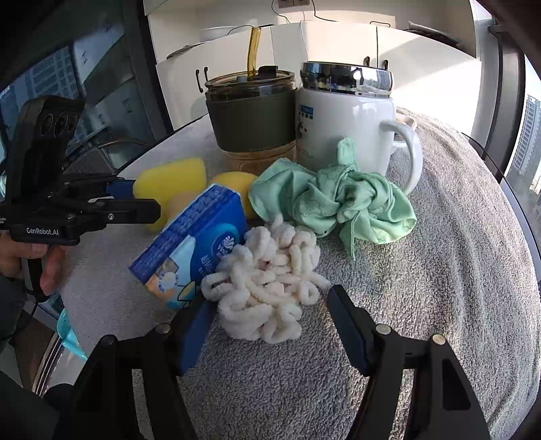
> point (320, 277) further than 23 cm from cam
No
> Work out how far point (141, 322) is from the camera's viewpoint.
Relative to the camera, point (141, 322) sits at a depth of 12.1 cm.
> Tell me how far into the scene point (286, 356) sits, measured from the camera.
In camera coordinates, point (286, 356) has a depth of 10.3 cm.
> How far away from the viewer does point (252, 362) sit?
Seen from the camera, point (252, 362) lies at a depth of 10.2 cm.
